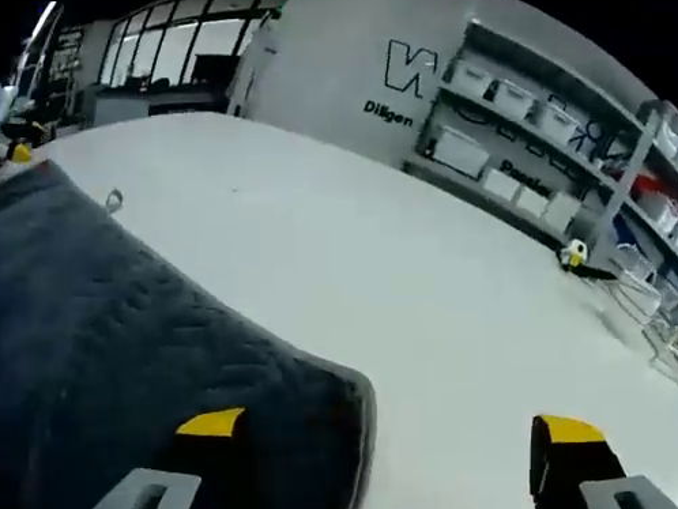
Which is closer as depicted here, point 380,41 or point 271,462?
point 271,462

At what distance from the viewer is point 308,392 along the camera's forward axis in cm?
15.0

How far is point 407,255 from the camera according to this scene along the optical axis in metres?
0.360

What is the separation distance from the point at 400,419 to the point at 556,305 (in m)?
0.400

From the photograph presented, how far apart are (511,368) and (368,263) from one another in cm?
18.5

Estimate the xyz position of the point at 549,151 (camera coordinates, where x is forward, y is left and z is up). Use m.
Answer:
(1.880, -1.747, 0.960)

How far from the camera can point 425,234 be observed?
44.4 cm

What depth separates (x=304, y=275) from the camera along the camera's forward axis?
0.260 metres

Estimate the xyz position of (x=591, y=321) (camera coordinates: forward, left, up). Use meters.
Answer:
(0.378, -0.474, -0.117)

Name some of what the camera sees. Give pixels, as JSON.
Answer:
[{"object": "towel", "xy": [110, 342]}]

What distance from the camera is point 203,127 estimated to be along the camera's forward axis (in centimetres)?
70.4

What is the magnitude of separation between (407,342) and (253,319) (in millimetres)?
123

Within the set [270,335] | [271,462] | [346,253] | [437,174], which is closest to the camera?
[271,462]

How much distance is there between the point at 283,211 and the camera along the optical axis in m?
0.362

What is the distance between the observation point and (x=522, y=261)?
51.1 centimetres

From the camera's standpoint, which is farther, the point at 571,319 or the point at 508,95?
the point at 508,95

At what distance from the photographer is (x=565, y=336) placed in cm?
30.1

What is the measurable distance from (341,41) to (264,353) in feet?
9.222
